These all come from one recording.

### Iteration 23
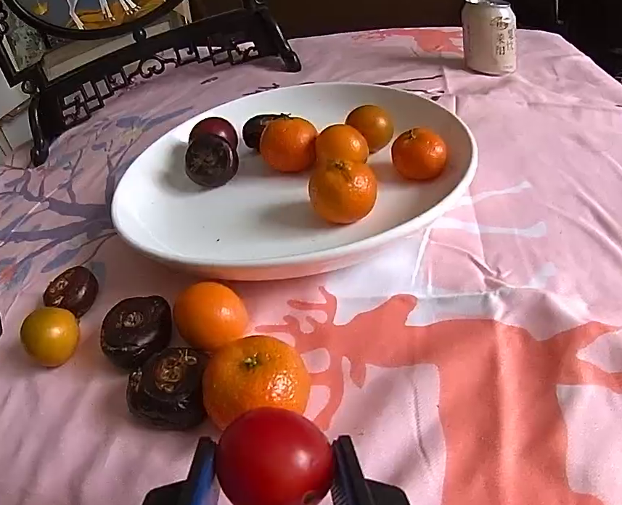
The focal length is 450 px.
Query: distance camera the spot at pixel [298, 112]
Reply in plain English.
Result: 39.7 centimeters, roughly.

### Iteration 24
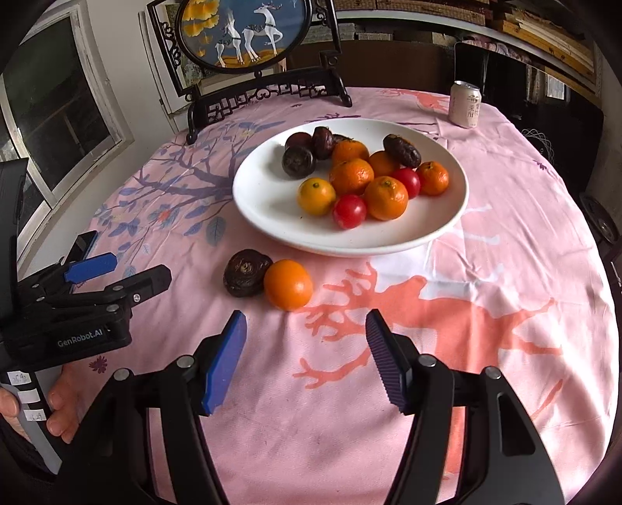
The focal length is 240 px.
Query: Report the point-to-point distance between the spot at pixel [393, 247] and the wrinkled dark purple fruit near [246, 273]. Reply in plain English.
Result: Roughly 11.5 centimeters in a straight line.
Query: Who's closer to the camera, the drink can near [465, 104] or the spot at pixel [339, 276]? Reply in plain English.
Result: The spot at pixel [339, 276], I think.
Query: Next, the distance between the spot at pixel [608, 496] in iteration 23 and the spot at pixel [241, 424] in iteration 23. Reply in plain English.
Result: About 14.8 centimeters.
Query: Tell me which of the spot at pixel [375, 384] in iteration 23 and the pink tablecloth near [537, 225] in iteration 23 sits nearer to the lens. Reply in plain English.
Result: The spot at pixel [375, 384] in iteration 23, by the look of it.
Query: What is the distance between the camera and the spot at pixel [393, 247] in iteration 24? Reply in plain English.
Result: Estimated at 16.1 centimeters.
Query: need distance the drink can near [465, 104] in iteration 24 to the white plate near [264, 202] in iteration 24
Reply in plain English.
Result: ~41.2 centimeters
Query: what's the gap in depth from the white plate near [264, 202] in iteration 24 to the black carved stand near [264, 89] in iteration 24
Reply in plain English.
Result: The gap is 22.0 centimeters.
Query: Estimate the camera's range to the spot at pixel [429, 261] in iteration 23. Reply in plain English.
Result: Close to 24.7 centimeters.
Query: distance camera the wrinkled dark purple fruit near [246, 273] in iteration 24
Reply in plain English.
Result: Looks like 18.9 centimeters.
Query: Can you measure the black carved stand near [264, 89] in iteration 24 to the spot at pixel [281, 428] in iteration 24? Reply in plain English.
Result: Looks like 62.1 centimeters.
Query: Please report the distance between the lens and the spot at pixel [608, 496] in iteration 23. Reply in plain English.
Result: The spot at pixel [608, 496] in iteration 23 sits about 12.8 centimeters away.
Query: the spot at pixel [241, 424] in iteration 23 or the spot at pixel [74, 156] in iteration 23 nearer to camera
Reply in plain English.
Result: The spot at pixel [241, 424] in iteration 23 is closest.
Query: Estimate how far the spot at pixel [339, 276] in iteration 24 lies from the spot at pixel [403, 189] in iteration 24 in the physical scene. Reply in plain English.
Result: 9.5 centimeters or so.
